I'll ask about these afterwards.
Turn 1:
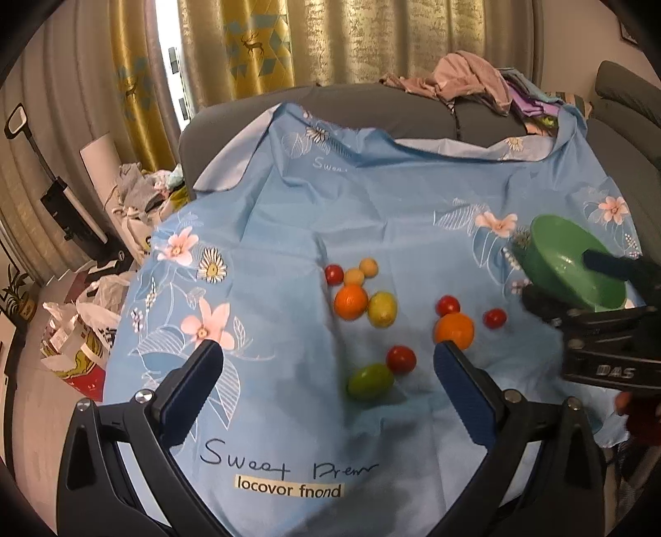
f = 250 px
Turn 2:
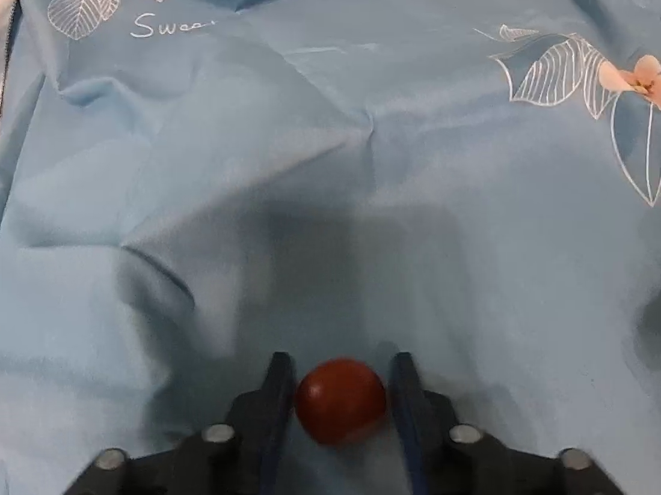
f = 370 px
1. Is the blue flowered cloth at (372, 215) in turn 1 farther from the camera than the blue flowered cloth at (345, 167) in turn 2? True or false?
True
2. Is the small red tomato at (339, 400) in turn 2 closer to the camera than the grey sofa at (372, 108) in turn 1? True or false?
True
